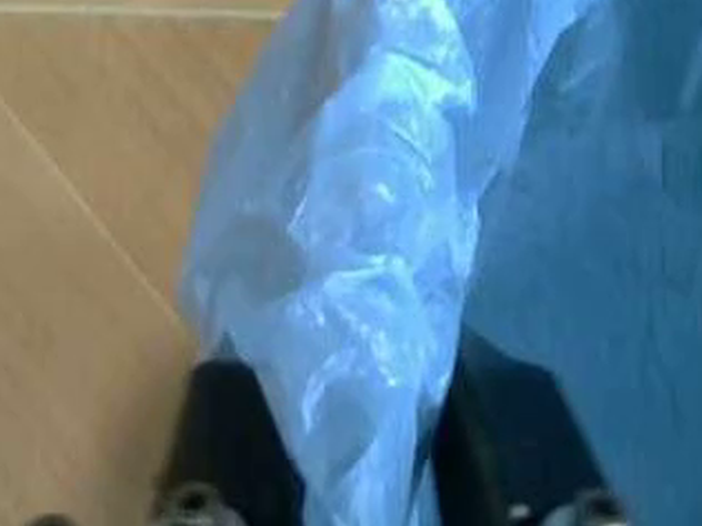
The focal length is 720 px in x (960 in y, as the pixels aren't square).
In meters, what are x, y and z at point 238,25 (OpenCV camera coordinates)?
(-0.061, -0.095, 0.390)

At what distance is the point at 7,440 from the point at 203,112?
15.5cm

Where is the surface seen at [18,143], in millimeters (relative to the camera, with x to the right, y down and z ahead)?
(-167, -45, 351)

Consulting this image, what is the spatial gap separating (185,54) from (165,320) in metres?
0.12

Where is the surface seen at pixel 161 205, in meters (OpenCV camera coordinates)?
(-0.094, -0.021, 0.349)

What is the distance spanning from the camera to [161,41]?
1.251 feet

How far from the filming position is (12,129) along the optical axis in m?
0.35

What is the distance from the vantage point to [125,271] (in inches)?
13.10

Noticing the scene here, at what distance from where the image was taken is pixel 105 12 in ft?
1.25

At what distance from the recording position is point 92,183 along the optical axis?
34.9 cm

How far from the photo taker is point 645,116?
21.1 cm

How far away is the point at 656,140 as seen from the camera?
214mm

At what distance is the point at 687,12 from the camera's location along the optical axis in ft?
0.65

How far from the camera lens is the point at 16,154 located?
0.35m
